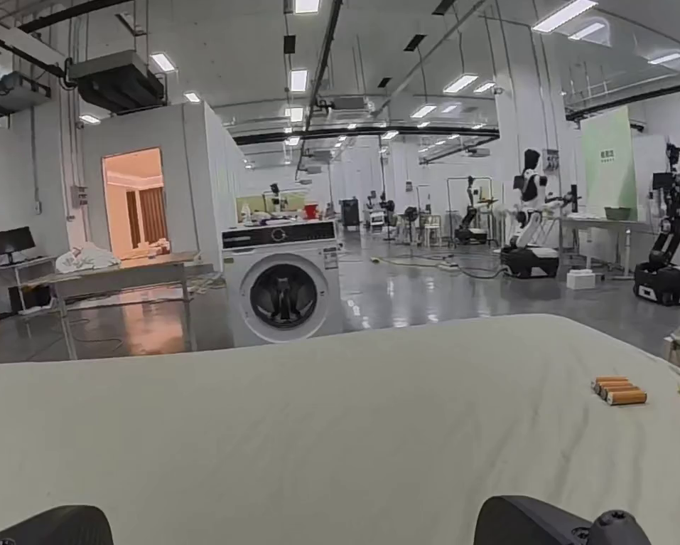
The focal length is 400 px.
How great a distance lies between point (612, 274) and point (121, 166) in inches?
315.33

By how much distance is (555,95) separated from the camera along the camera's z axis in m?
6.227

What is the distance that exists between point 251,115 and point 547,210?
6481 mm

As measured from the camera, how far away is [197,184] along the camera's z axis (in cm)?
642.1

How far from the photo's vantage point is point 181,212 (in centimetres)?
643.4

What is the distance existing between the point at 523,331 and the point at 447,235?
7250 millimetres

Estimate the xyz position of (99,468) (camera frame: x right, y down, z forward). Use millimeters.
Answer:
(-332, 267, 446)

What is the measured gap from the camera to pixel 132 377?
0.782 metres

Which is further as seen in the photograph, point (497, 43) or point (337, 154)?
point (337, 154)

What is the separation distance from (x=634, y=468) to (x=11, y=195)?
286.74 inches

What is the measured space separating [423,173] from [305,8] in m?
4.481

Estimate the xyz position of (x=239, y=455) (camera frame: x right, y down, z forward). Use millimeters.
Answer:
(-134, 246, 493)

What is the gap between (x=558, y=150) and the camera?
20.822ft

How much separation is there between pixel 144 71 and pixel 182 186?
2.039 m

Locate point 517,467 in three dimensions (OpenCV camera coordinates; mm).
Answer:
(224, 230, 428)

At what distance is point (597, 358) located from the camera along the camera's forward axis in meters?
0.729

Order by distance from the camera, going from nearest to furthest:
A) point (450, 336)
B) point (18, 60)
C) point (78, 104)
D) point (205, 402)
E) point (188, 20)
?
point (205, 402), point (450, 336), point (18, 60), point (78, 104), point (188, 20)

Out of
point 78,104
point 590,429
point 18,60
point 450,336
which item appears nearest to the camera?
point 590,429

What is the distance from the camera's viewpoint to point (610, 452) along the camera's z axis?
0.422 meters

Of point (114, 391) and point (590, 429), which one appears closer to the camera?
point (590, 429)

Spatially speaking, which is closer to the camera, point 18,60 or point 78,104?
point 18,60

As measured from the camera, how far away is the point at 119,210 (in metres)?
6.694

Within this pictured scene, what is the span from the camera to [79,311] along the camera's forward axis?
4761 millimetres
